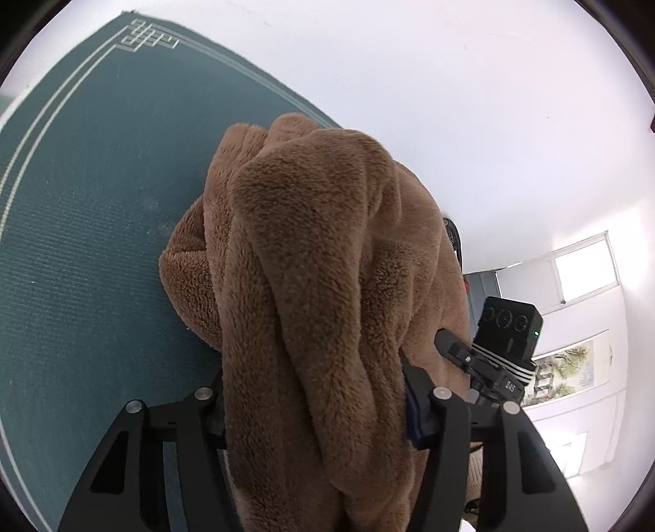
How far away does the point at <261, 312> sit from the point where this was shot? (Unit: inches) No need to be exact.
The point at <261, 312> has a depth from the camera of 3 in.
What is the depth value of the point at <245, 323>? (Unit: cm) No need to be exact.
The estimated depth of the point at <245, 323> from the camera is 7 cm.
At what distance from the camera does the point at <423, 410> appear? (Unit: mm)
The depth of the point at <423, 410> is 69 mm.
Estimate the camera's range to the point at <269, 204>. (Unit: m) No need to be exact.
From the lens, the point at <269, 204> is about 0.07 m away.
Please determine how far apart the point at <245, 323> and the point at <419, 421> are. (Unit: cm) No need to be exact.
Between the point at <245, 323> and the point at <419, 421>, the distance is 6 cm.
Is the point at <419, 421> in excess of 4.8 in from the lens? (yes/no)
no
